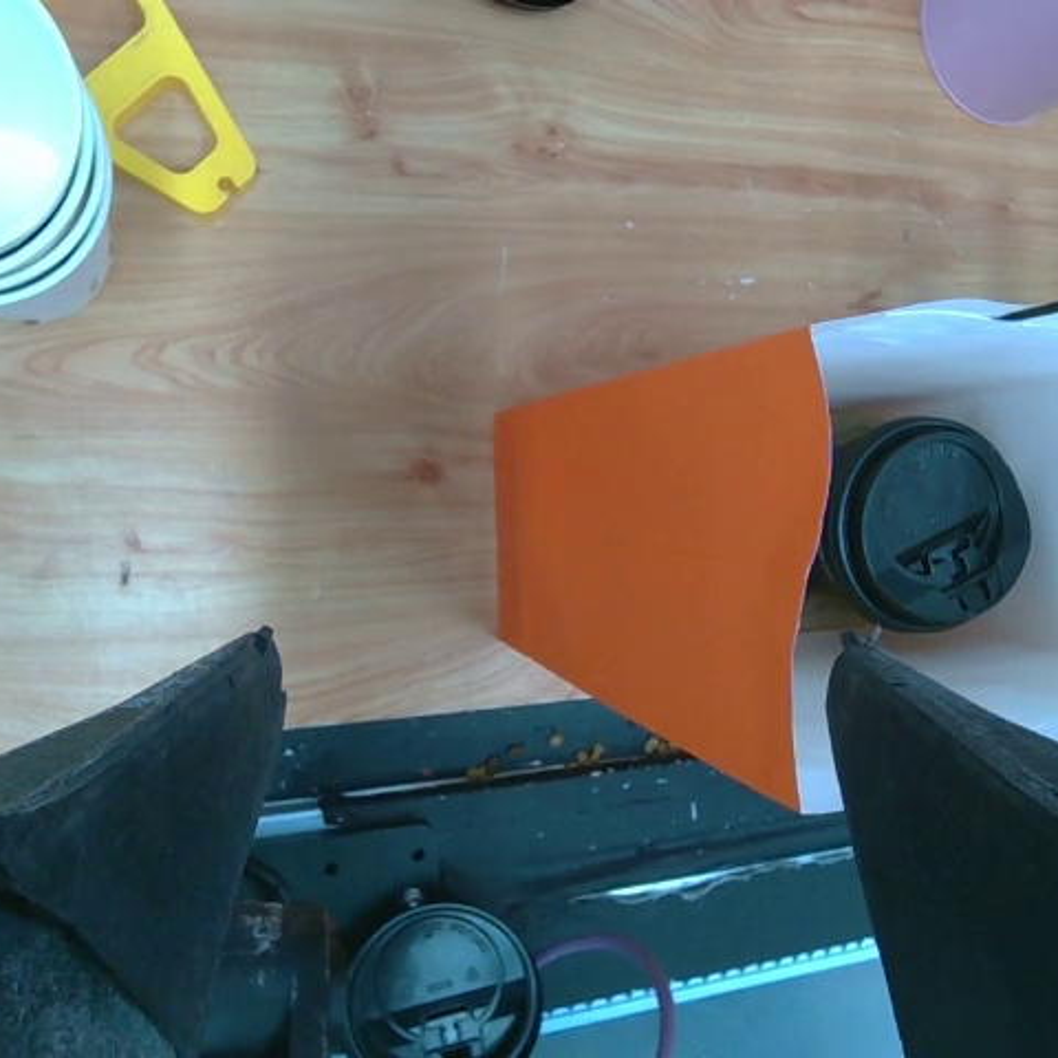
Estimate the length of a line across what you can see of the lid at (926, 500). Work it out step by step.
Real size ~ 8.5 cm
Endpoints: (926, 419), (926, 631)
Apparent size = 631 - 419 = 212 px
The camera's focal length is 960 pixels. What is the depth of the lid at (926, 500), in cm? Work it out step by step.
Distance = focal length * real size / apparent size = 960 * 8.5 / 212 = 38.5 cm
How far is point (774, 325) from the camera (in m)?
0.507
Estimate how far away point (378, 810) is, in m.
0.448
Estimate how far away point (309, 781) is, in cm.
45.4
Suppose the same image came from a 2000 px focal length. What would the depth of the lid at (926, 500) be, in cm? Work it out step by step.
Distance = focal length * real size / apparent size = 2000 * 8.5 / 212 = 80.2 cm
